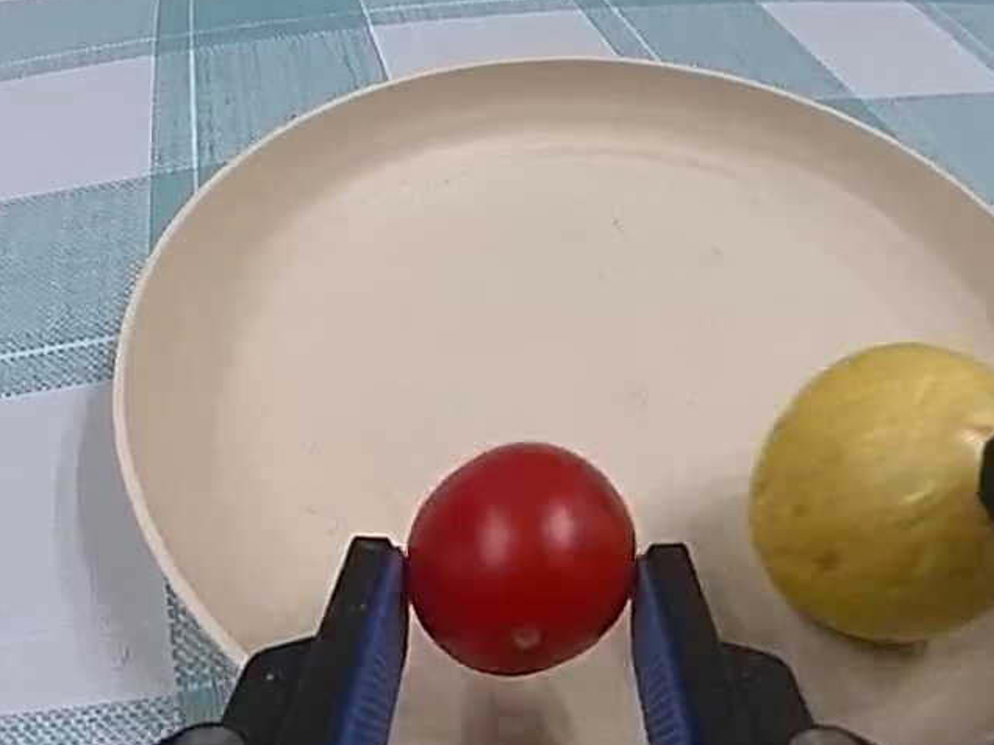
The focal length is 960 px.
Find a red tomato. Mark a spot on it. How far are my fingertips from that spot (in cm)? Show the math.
Where the fingertips would meet: at (520, 573), depth ≈ 13.1 cm
Red tomato: at (527, 544), depth ≈ 10.7 cm
Ahead = object depth - fingertip depth = 10.7 - 13.1 = -2.4 cm
Right of the fingertips ≈ 0.1 cm
Down from the fingertips ≈ -1.0 cm
Total distance = sqrt(ahead^2 + right^2 + down^2) = sqrt((-2.4)^2 + 0.1^2 + (-1.0)^2) = 2.6 cm
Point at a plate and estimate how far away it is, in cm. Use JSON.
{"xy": [613, 263], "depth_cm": 23.7}
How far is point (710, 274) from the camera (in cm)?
23.8
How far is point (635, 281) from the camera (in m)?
0.23
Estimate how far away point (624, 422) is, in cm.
20.0
